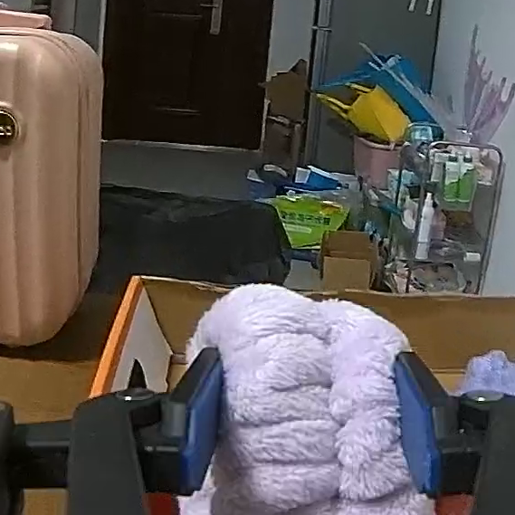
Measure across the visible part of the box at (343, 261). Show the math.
Real span ≈ 19.7 cm
Edges: (319, 261), (378, 261)
Span in the image = 378 - 319 = 59 px
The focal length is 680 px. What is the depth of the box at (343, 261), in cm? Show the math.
Depth = focal length * real span / span in the image = 680 * 19.7 / 59 = 227.1 cm
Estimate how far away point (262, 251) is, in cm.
127.4
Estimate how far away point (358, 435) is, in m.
0.136
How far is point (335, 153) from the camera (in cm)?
307.3
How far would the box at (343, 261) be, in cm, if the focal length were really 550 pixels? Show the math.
Depth = focal length * real span / span in the image = 550 * 19.7 / 59 = 183.6 cm
